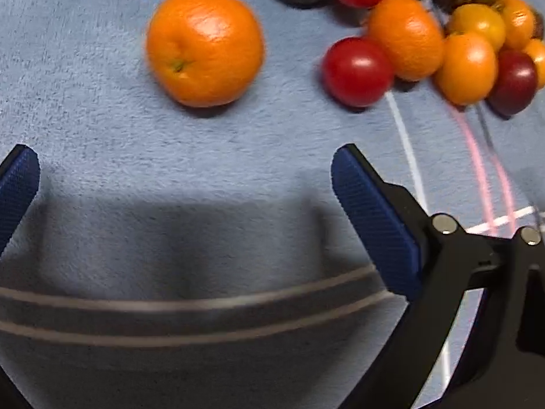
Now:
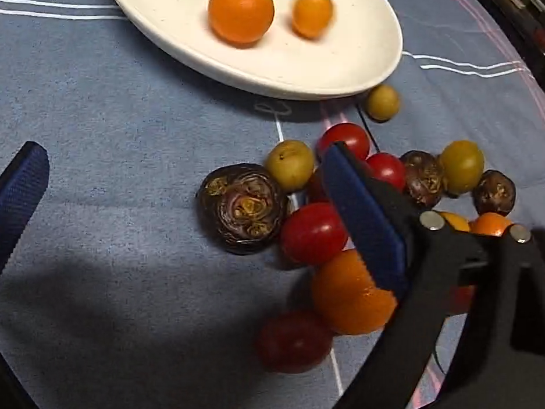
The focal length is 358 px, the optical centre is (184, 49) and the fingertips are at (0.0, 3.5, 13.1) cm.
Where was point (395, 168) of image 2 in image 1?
out of view
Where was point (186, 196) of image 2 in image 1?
out of view
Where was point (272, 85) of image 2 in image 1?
out of view
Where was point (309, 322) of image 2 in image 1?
[368, 41]
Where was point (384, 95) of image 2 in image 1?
out of view
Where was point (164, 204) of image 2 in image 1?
out of view
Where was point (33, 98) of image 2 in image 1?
out of view
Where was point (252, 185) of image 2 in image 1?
out of view
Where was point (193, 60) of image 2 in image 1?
out of view
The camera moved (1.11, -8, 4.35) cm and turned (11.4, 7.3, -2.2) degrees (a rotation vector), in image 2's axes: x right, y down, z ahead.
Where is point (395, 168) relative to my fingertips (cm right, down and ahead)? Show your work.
Same point in image 1: out of view, so can't triangulate
Depth ≈ 17.1 cm
Right of the camera ≈ 12.1 cm
Down from the camera ≈ 6.8 cm
From the fingertips = (right, down, depth) - fingertips = (12.1, 6.8, 17.1) - (0.0, 3.5, 13.1) = (12.1, 3.3, 4.0) cm
Between the fingers? no
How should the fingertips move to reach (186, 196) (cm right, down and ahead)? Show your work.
Same point in image 1: out of view, so can't triangulate
Depth ≈ 16.8 cm
Right of the camera ≈ 0.1 cm
Down from the camera ≈ 7.3 cm
From the fingertips = (right, down, depth) - fingertips = (0.1, 7.3, 16.8) - (0.0, 3.5, 13.1) = (0.1, 3.8, 3.7) cm
Between the fingers? no
